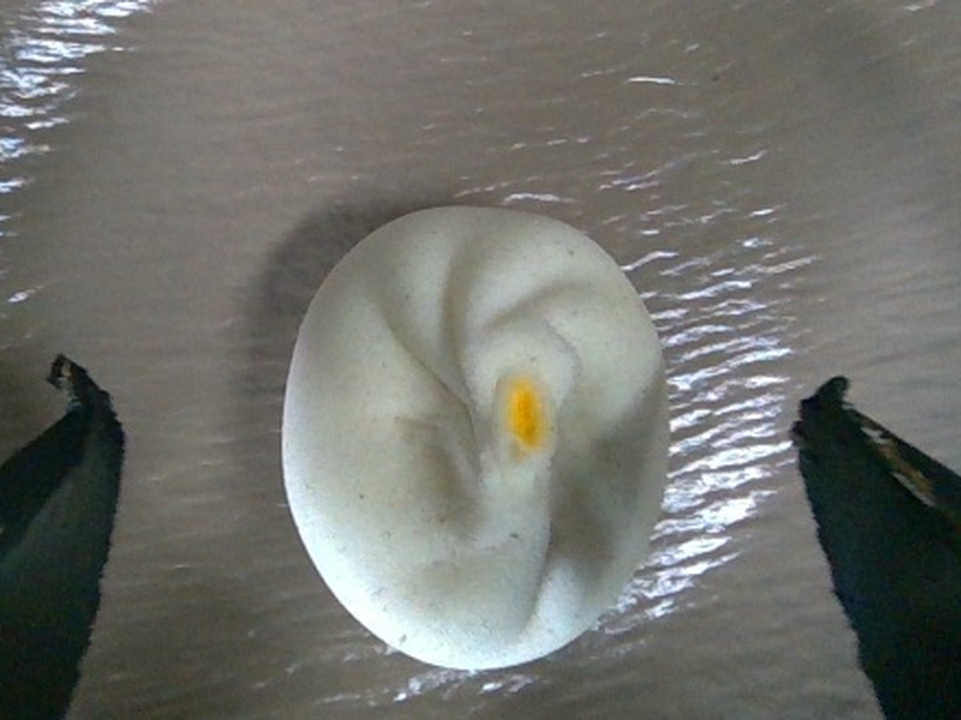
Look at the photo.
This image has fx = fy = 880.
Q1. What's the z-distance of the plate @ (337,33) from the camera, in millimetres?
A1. 126 mm

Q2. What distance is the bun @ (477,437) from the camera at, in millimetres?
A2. 97 mm

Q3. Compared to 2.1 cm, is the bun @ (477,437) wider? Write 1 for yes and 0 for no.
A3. 1

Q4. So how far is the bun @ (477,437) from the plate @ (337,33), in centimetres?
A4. 6.2 cm

